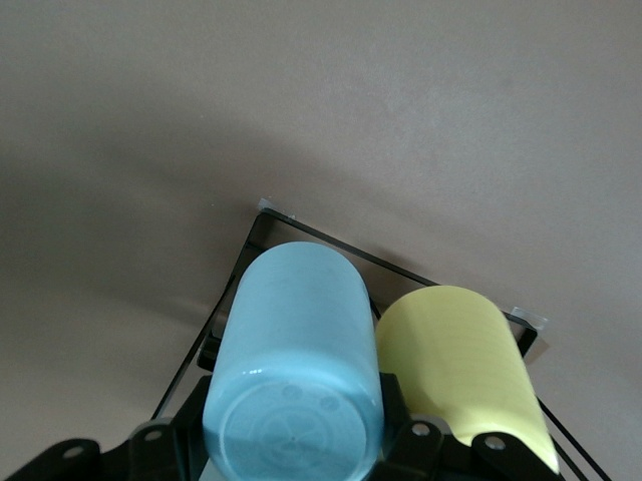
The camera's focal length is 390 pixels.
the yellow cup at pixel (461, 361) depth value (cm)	17
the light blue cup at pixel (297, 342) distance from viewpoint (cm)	12
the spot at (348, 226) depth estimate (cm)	28
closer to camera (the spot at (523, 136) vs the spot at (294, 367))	spot at (294, 367)
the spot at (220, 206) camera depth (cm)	27
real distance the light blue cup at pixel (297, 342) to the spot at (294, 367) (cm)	1
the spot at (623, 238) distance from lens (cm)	29
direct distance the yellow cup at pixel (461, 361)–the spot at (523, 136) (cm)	18
